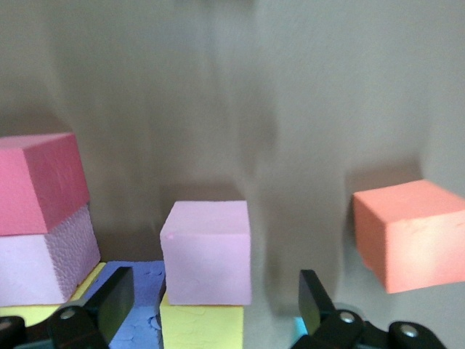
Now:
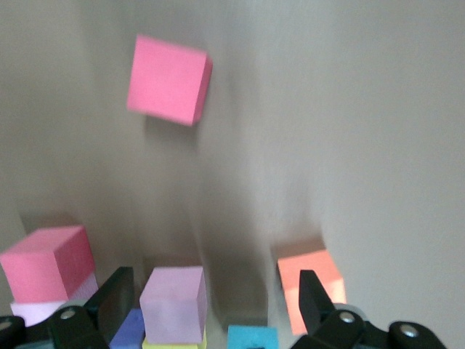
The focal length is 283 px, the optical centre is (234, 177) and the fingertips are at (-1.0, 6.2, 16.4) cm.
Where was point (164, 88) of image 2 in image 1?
out of view
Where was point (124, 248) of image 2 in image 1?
[132, 171]
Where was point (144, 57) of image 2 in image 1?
out of view
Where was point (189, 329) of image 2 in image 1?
[233, 282]
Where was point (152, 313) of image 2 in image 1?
[176, 257]
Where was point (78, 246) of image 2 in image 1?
[64, 159]
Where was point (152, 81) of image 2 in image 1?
out of view
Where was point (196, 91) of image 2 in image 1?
out of view
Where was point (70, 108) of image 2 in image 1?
out of view
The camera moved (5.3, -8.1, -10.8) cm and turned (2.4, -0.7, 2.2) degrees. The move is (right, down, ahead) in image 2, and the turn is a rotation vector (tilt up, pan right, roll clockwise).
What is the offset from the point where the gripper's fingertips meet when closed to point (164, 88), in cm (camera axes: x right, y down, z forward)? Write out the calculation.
Same point in image 1: out of view, so can't triangulate
Depth ≈ 23.9 cm
Right of the camera = (x - centre x) * depth / focal length = (164 - 234) * 23.9 / 283 = -5.9 cm
Down from the camera = (y - centre y) * depth / focal length = (88 - 177) * 23.9 / 283 = -7.5 cm
From the fingertips = (right, down, depth) - fingertips = (-5.9, -7.5, 23.9) - (-1.0, 6.2, 16.4) = (-4.9, -13.7, 7.5) cm
Is that point where the fingertips would close? no
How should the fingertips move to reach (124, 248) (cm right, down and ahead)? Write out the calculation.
Same point in image 1: (132, 171)
Lens distortion: small
Without the rotation = (132, 171) rotated by (-2.4, 0.7, -2.2) degrees = (136, 187)
Shift in y = 187 - 248 = -61 px
Pixels from centre = 187 - 177 = 10 px
Depth = (focal length * move down - pixels from centre * move ahead) / shift = (283 * (-8.1) - 10 * (-10.8)) / (-61) = (-2292.3 - (-108)) / (-61) = -2184.3 / (-61) = 35.8 cm
Right of the camera = (x - centre x) * depth / focal length = (124 - 234) * 35.8 / 283 = -13.9 cm
Down from the camera = (y - centre y) * depth / focal length = (248 - 177) * 35.8 / 283 = 9.0 cm
From the fingertips = (right, down, depth) - fingertips = (-13.9, 9.0, 35.8) - (-1.0, 6.2, 16.4) = (-12.9, 2.8, 19.4) cm
Is that point where the fingertips would close? no
